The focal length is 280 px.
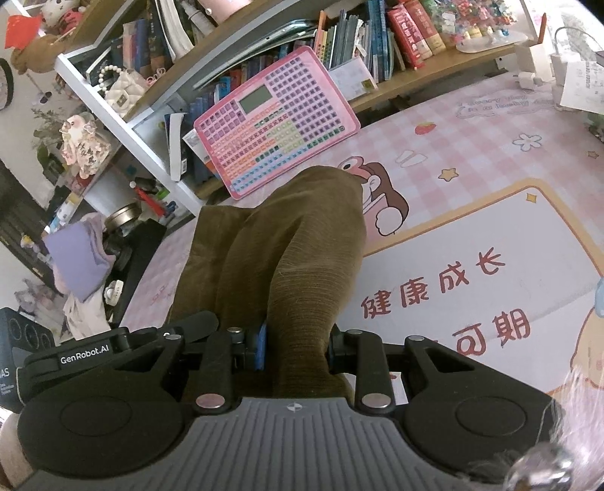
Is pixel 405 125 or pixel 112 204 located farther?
pixel 112 204

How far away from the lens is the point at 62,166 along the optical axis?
89.7 cm

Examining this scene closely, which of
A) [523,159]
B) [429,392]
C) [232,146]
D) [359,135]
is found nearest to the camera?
[429,392]

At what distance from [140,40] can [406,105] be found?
614 mm

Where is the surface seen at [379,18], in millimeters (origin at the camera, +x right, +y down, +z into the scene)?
(177, -472, 405)

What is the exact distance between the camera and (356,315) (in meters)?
0.252

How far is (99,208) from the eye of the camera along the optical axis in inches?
33.09

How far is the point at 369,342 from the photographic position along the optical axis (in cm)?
9.0

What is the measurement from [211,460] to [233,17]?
1.916ft

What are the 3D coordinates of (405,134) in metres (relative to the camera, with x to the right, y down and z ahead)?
(0.182, -0.189, 0.401)

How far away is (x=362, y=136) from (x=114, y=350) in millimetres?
496

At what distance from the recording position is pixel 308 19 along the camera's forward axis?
451 mm

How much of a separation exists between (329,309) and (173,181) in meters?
0.643

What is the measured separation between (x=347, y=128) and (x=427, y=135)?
17.5cm

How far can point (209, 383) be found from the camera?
62mm

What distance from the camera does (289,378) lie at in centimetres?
10.9

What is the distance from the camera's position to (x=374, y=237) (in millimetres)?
302

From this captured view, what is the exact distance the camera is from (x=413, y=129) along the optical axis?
0.397 meters

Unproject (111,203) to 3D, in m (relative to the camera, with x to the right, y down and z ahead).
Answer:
(-0.667, -0.180, 0.879)

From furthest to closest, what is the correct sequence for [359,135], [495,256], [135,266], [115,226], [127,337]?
[115,226] > [135,266] > [359,135] > [495,256] > [127,337]

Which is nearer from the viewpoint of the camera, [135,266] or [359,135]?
[359,135]

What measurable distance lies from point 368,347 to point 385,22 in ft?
2.031
